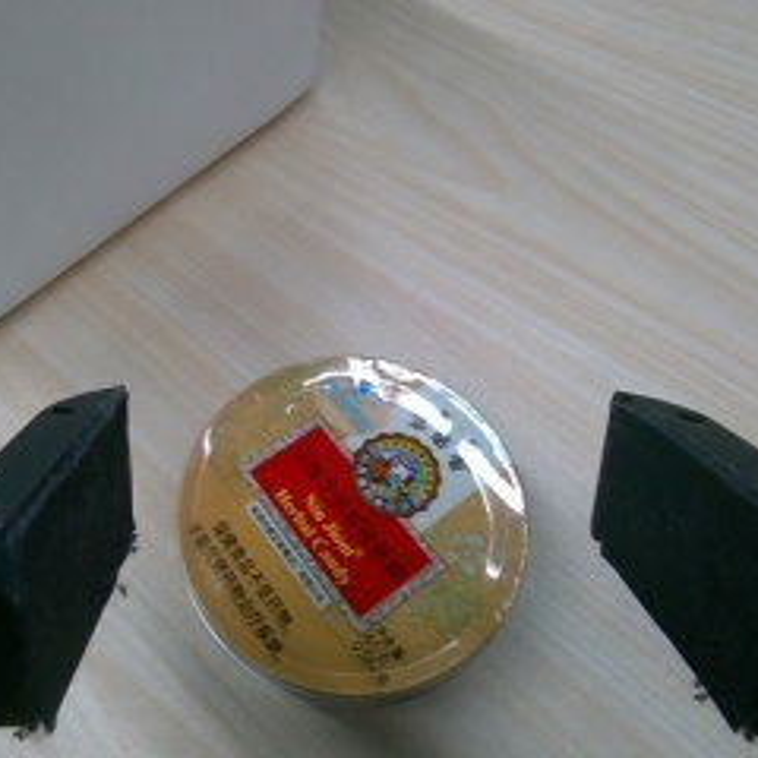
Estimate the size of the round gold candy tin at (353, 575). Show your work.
Real span ≈ 6.8 cm
Endpoints: (353, 358), (353, 699)
Span in pixels = 699 - 358 = 341 px
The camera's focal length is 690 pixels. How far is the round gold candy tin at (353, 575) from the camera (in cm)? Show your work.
Distance from the camera = focal length × real span / span in pixels = 690 × 6.8 / 341 = 13.8 cm
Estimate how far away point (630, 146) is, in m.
0.218
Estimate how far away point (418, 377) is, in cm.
15.0
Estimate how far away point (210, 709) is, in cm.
14.2
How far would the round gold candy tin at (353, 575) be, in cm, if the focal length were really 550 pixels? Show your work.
Distance from the camera = focal length × real span / span in pixels = 550 × 6.8 / 341 = 11.0 cm
